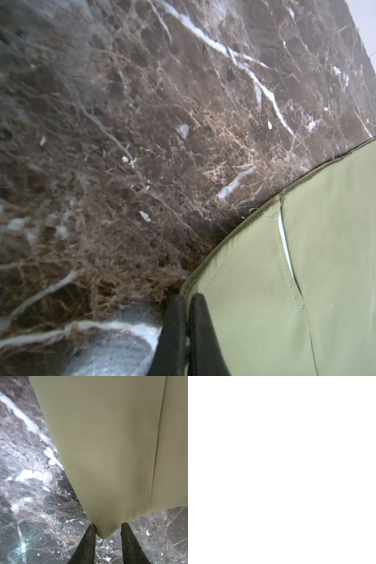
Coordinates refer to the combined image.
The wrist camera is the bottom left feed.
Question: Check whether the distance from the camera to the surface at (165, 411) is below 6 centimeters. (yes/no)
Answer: No

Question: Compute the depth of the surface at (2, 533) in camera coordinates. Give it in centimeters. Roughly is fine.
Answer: 10 centimeters

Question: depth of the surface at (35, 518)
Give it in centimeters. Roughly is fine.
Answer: 10 centimeters

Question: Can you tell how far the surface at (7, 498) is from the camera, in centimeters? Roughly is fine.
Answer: 10 centimeters

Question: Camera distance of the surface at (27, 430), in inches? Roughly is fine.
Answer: 3 inches

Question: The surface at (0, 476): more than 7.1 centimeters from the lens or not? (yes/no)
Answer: Yes

